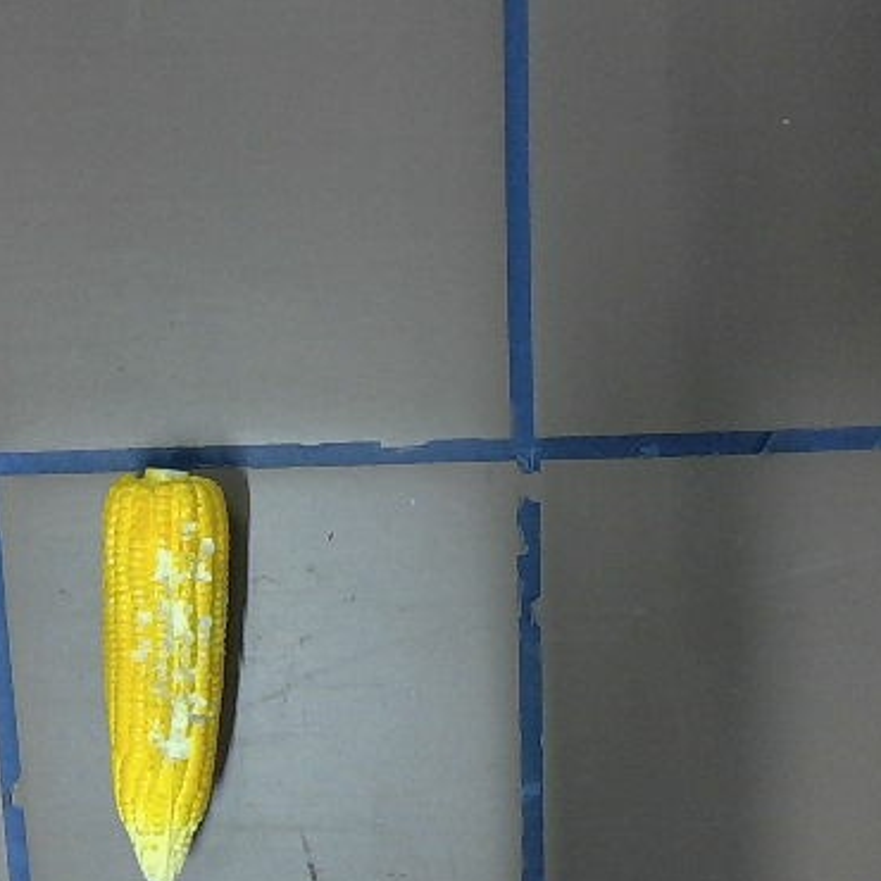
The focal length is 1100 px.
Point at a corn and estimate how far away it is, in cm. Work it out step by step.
Location: (163, 520)
Opposite edges: (105, 678), (222, 678)
Size in pixels = 222 - 105 = 117 px
Actual size ≈ 4.8 cm
Distance from the camera = focal length × actual size / size in pixels = 1100 × 4.8 / 117 = 45.1 cm
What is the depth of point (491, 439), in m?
0.478
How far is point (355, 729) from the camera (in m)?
0.503
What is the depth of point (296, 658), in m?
0.499
